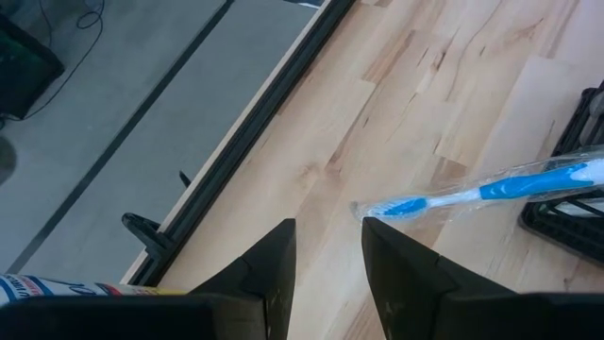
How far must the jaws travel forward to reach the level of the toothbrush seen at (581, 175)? ~0.060m.
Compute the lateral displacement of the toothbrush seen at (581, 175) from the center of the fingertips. Right: 0.143m.
